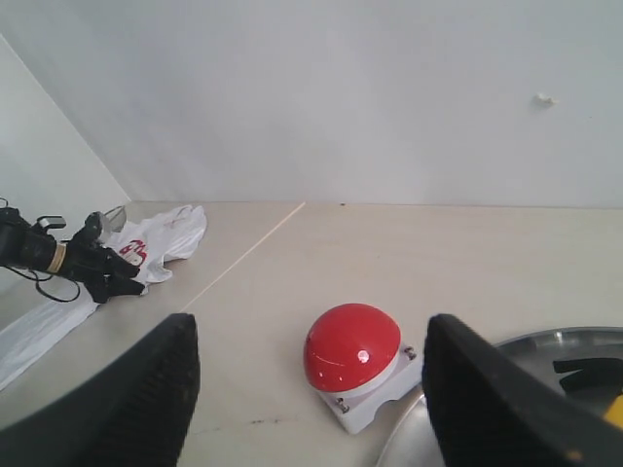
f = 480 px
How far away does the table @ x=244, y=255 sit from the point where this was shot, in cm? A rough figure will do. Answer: From the lens, the table @ x=244, y=255 is about 82 cm away.
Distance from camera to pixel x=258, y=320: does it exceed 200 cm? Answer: no
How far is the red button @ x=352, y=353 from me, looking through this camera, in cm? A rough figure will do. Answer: In this image, the depth of the red button @ x=352, y=353 is roughly 39 cm.
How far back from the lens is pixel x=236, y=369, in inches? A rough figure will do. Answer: From where the picture was taken, pixel x=236, y=369 is about 22 in away.
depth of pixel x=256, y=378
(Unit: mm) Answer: Pixel x=256, y=378 sits 521 mm from the camera.
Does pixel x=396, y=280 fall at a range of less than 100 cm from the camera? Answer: yes
